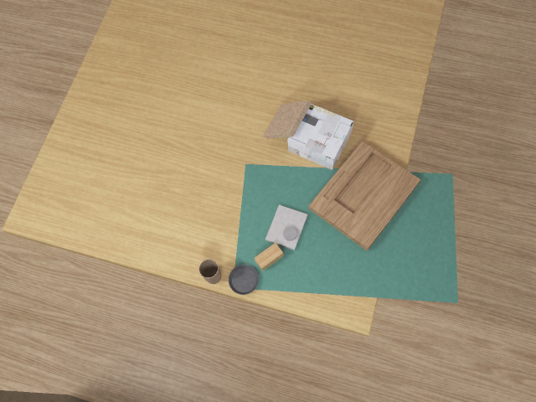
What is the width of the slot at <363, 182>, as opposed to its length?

0.050 metres

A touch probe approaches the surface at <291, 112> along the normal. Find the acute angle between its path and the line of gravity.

45 deg

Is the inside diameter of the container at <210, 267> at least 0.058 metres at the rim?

No

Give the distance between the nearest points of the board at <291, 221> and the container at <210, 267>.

0.114 metres

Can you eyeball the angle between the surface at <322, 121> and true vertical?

90 deg

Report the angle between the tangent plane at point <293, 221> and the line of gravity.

90 deg

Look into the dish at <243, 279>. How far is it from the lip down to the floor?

0.007 metres

